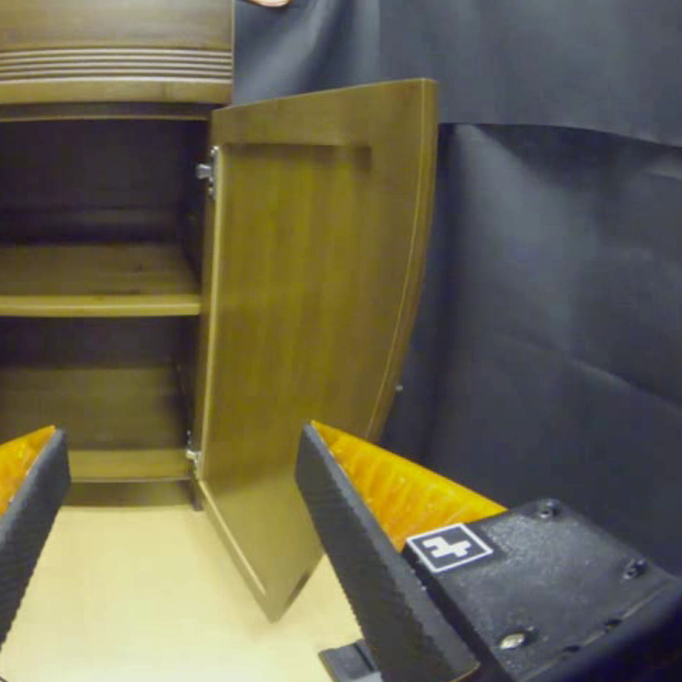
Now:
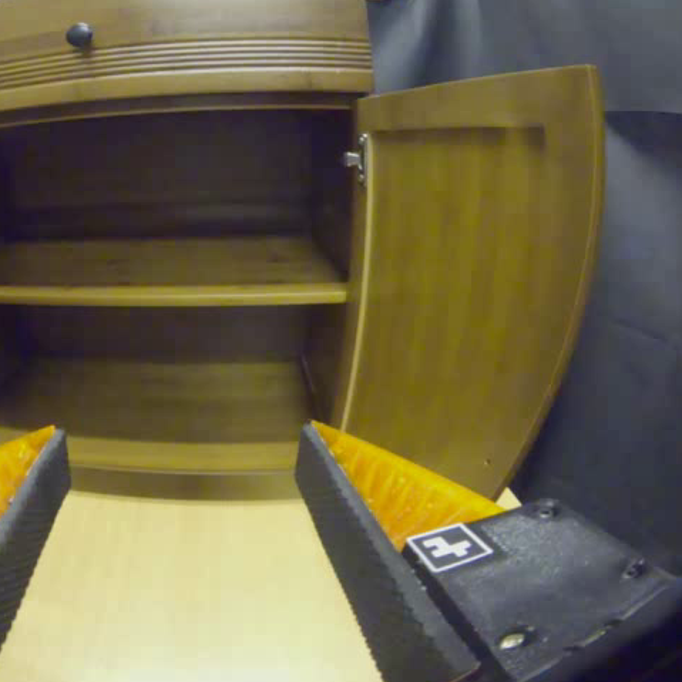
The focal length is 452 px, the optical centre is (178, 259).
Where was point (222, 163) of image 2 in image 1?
[93, 169]
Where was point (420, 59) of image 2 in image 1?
[310, 68]
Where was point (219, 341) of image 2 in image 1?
[92, 347]
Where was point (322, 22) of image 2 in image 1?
[183, 31]
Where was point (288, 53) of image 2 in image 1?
[146, 62]
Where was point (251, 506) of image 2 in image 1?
[126, 512]
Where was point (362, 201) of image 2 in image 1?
[212, 214]
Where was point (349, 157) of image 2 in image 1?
[202, 169]
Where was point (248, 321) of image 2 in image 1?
[119, 327]
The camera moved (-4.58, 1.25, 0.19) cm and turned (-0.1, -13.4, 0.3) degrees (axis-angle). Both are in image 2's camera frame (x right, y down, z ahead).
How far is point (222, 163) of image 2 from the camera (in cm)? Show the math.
In image 1: (93, 169)
Lens distortion: too large to triangulate
Depth ≈ 78.4 cm
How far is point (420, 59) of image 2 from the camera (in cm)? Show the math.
In image 1: (310, 68)
Lens distortion: too large to triangulate
Depth ≈ 88.1 cm
